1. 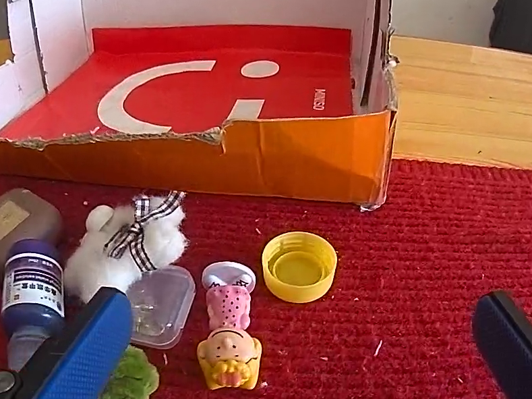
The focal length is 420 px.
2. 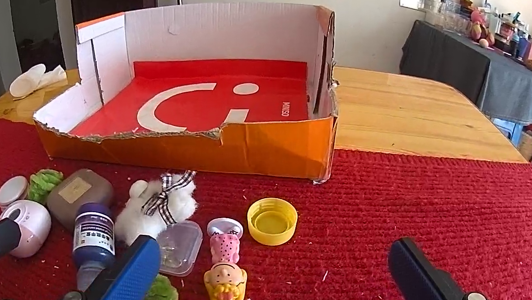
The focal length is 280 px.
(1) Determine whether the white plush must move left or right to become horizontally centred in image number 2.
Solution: right
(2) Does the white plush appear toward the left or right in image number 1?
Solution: left
